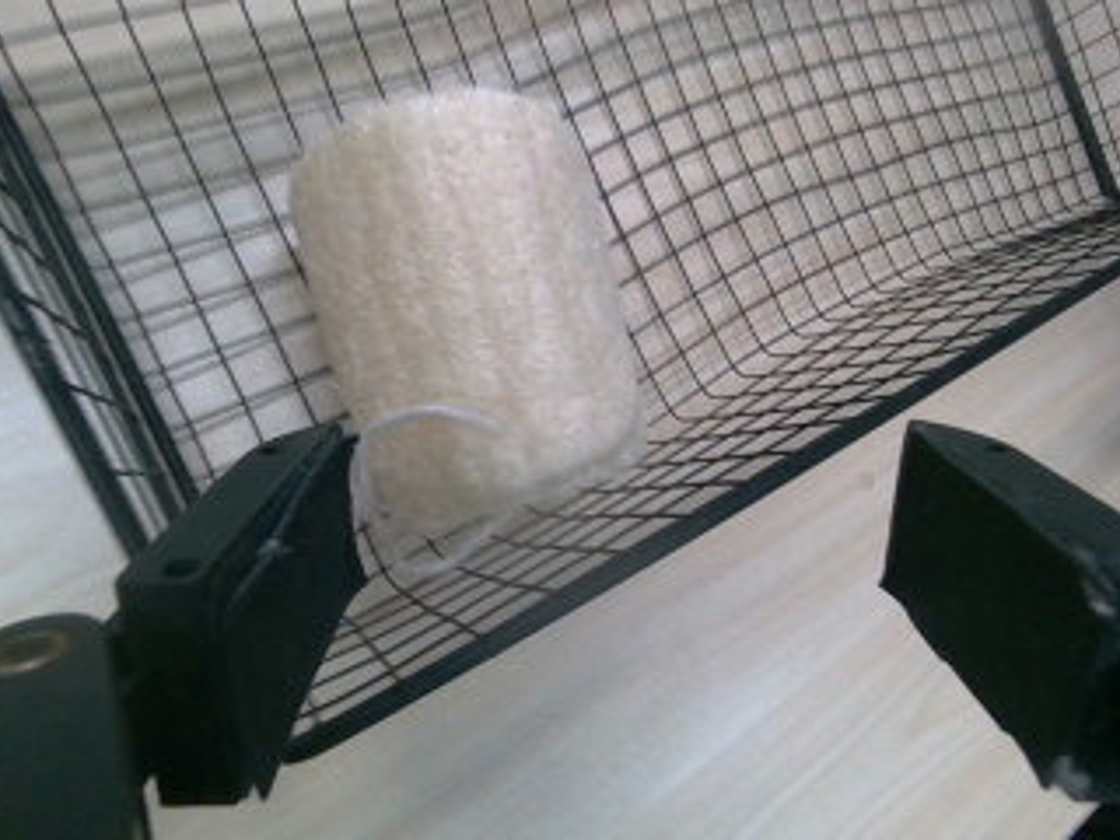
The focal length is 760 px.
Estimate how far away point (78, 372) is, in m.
0.166
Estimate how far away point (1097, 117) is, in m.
0.315
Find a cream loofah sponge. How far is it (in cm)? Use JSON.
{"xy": [442, 190], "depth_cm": 13.7}
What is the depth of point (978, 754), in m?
0.257
